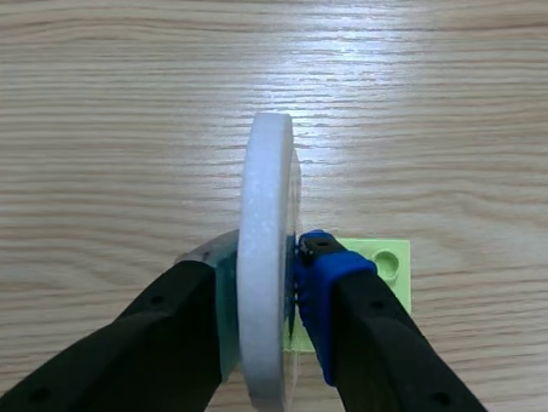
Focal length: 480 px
Please report the distance between the lens and the spot at pixel (69, 275). Roughly is fine.

156 millimetres

Between the spot at pixel (41, 376) and the spot at pixel (47, 247), which is further from where the shot was taken?

the spot at pixel (47, 247)

From the camera, how far is the spot at pixel (436, 178)? Roughly is fine.

165 millimetres

What's the distance to the spot at pixel (536, 3) from the camera position? Roughly is fine.

181 millimetres

What's the camera's distance to the spot at pixel (403, 270)? Roughly is fine.

135 millimetres

If I'm looking through this camera, how far away is the spot at pixel (260, 53)? Roughly is fine.

174 millimetres

